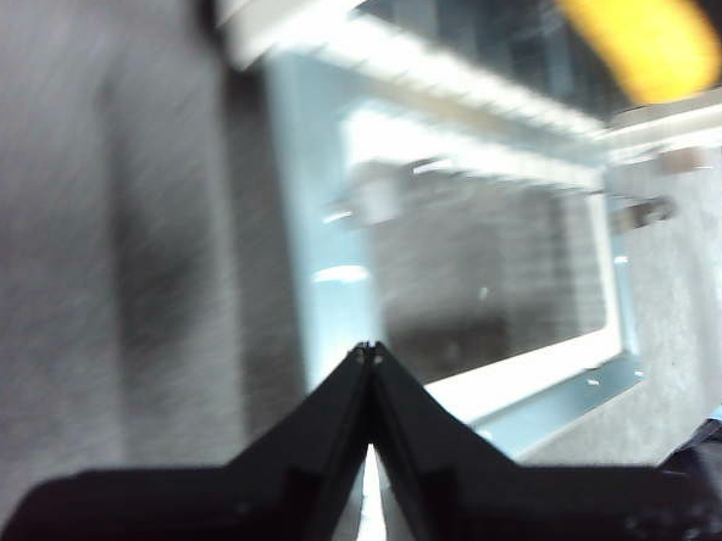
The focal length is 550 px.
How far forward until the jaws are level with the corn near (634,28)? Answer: 17.4 cm.
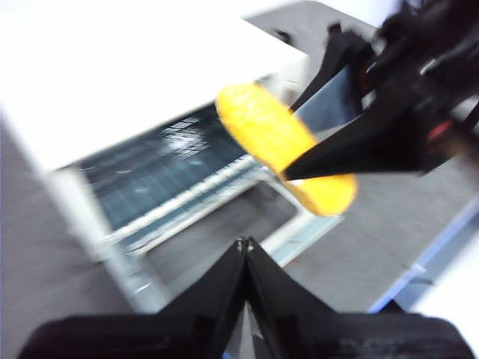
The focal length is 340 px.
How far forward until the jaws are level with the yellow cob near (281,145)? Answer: 8.9 cm.
